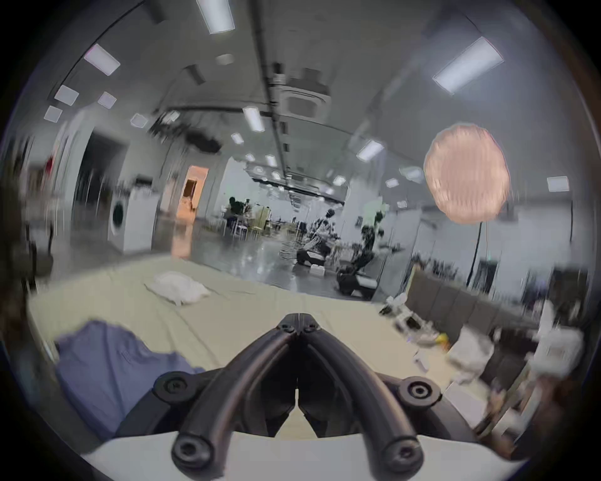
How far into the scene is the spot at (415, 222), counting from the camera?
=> I'd estimate 2736 mm.
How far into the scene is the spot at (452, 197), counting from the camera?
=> I'd estimate 1164 mm.
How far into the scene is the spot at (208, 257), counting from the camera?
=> I'd estimate 2825 mm.
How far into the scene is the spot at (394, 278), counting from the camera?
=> I'd estimate 3133 mm.
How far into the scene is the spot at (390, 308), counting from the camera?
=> I'd estimate 1086 mm.
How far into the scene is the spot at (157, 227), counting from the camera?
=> I'd estimate 3759 mm.
